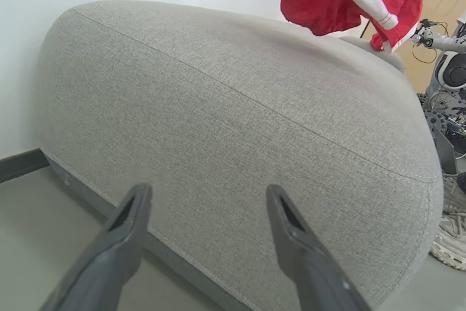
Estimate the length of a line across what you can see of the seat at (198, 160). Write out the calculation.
True size ≈ 52.4 cm
Edges: (34, 125), (440, 214)
Apparent size = √((440 - 34)² + (214 - 125)²) = 416 px
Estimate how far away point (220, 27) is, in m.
0.385
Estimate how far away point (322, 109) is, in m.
0.285
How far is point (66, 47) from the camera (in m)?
0.358
